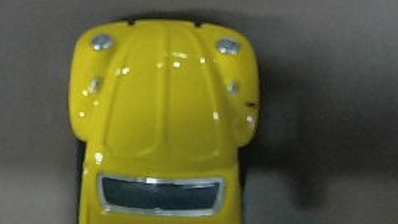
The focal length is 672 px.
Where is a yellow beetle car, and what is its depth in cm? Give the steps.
Location: (159, 201)
Opposite edges: (79, 204), (240, 204)
Apparent size = 240 - 79 = 161 px
Physical size ~ 3.9 cm
Depth = focal length * physical size / apparent size = 672 * 3.9 / 161 = 16.3 cm
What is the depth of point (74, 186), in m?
0.197
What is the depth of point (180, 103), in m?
0.166
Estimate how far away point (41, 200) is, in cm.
19.8
